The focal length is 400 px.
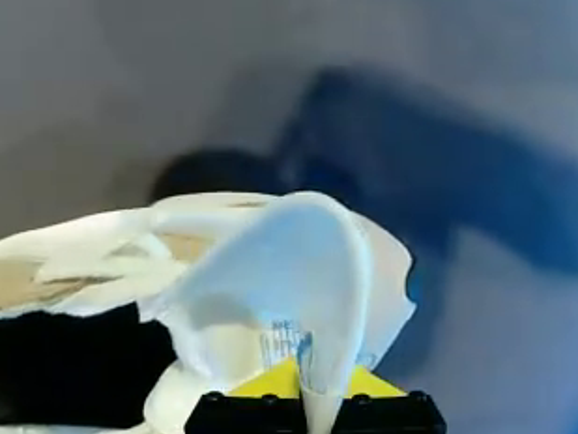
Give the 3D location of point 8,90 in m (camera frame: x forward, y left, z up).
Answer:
(0.162, 0.150, 0.065)

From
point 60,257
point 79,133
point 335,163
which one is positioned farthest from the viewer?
point 335,163

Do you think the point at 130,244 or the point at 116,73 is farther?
the point at 116,73

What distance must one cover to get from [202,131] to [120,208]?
0.055 meters

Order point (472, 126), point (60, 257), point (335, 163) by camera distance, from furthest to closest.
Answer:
point (472, 126)
point (335, 163)
point (60, 257)

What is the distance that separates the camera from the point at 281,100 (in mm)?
200

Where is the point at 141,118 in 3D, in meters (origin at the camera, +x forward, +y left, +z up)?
(0.182, 0.074, 0.048)

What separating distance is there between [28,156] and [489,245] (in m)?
0.276

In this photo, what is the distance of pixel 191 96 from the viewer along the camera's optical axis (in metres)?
0.188

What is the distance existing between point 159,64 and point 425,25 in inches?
6.57

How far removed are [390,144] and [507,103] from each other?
10.9 cm

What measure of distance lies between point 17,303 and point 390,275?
16.1 cm

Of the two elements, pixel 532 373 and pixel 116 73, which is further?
pixel 532 373

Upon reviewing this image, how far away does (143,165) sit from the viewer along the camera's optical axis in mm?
182

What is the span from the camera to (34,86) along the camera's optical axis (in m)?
0.166

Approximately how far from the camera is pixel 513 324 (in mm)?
241

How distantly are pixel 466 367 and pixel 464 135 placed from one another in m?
0.154

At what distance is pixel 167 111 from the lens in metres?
0.185

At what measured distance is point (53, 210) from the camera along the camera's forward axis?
170 mm

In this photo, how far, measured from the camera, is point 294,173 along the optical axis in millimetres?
202

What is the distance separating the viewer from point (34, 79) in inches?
6.55

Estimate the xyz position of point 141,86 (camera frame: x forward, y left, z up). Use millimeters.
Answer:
(182, 75, 65)

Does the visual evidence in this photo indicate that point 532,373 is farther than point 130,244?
Yes
